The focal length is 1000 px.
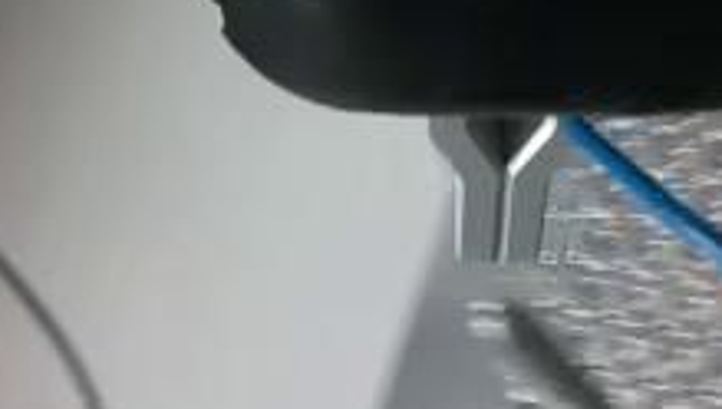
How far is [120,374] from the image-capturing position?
471 millimetres

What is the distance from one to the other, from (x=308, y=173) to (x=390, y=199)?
0.161 feet

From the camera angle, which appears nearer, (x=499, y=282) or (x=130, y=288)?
(x=499, y=282)

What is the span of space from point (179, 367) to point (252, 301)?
4.4 cm

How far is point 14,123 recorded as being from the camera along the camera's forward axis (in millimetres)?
589

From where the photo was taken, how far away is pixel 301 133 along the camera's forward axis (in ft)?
1.586

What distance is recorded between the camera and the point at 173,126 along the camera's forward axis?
1.728ft

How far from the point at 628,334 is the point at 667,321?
15mm

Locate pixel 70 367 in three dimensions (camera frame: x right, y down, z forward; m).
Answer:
(-0.138, 0.078, 0.488)

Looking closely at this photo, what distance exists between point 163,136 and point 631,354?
0.275 m

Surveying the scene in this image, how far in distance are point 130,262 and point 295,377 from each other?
121 mm

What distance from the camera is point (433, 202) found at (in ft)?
1.414

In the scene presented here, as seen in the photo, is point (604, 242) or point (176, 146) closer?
point (604, 242)

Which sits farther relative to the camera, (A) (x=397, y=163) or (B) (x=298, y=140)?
(B) (x=298, y=140)

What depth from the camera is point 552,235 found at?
39.8 cm

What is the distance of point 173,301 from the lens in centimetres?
47.6

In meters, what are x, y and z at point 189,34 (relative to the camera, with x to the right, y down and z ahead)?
(-0.093, -0.092, 0.551)

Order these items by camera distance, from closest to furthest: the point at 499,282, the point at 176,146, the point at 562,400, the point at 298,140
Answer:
the point at 562,400, the point at 499,282, the point at 298,140, the point at 176,146

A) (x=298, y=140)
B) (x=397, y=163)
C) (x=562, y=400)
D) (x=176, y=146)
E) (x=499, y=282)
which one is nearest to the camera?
(x=562, y=400)

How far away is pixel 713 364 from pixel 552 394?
5.9 cm

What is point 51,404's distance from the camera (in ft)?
1.588

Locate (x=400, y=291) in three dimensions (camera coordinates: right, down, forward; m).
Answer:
(0.017, 0.037, 0.419)

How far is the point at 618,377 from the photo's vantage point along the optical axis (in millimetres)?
360
